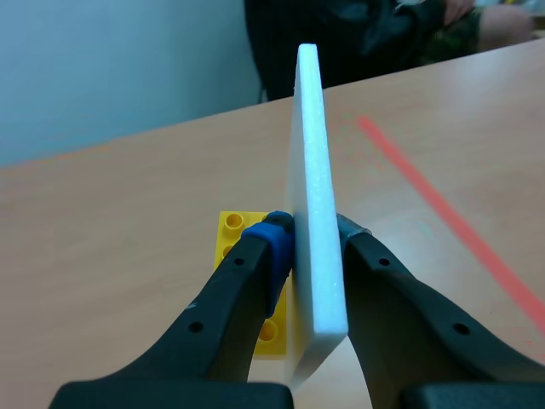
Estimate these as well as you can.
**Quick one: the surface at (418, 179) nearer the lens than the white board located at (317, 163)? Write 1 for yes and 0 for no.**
0

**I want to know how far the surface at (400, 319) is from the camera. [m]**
0.078 m

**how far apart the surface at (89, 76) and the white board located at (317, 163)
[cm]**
70.6 cm

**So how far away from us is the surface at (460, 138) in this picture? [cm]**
40.4 cm

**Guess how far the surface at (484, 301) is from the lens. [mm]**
277 mm

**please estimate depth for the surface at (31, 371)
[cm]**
26.9 cm

